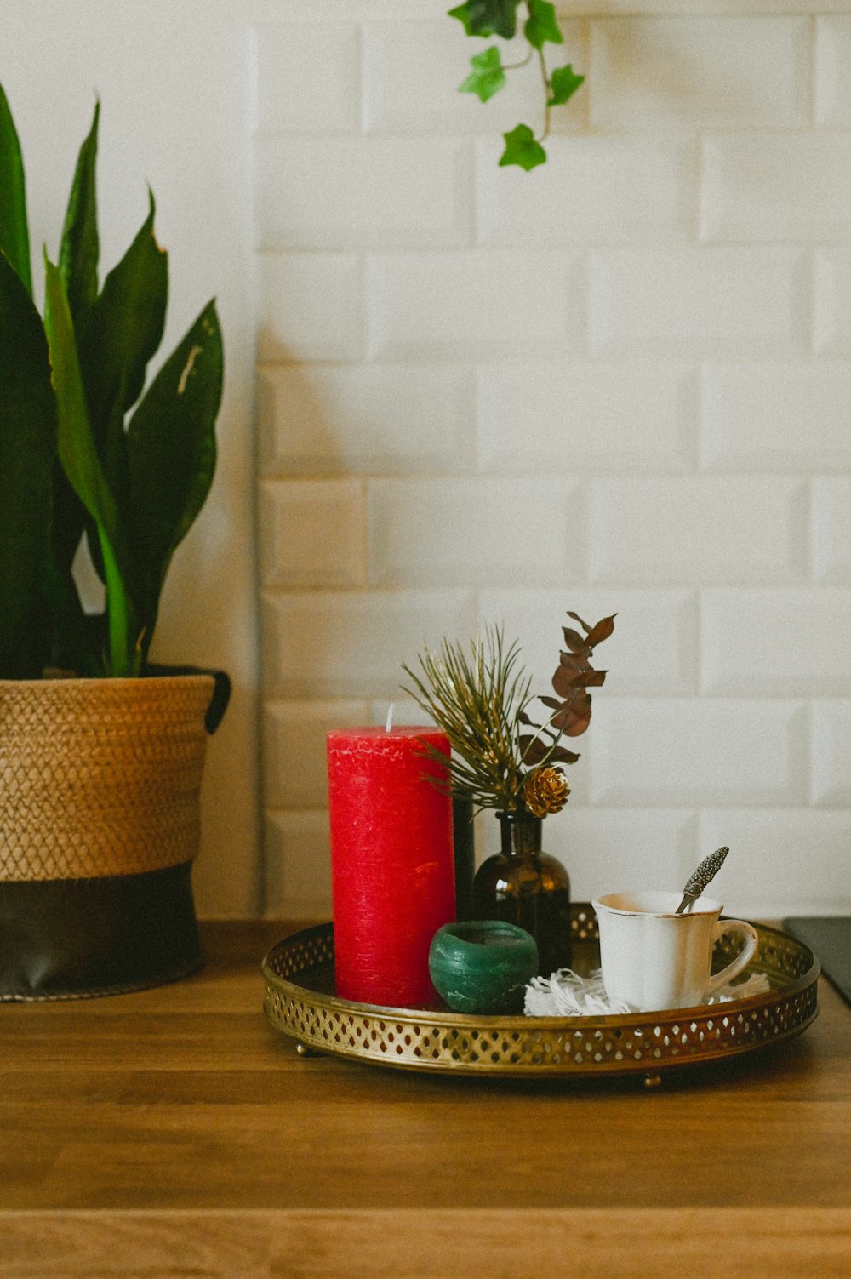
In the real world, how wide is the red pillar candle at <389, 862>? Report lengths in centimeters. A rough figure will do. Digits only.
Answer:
8
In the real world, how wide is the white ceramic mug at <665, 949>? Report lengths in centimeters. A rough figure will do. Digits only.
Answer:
9
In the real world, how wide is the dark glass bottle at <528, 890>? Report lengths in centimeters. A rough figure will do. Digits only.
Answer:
7
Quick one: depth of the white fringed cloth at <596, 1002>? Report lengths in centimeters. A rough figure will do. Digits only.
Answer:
102
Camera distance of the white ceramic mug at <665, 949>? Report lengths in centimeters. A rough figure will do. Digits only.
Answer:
101
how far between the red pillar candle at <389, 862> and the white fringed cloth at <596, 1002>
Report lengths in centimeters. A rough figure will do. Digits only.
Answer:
16
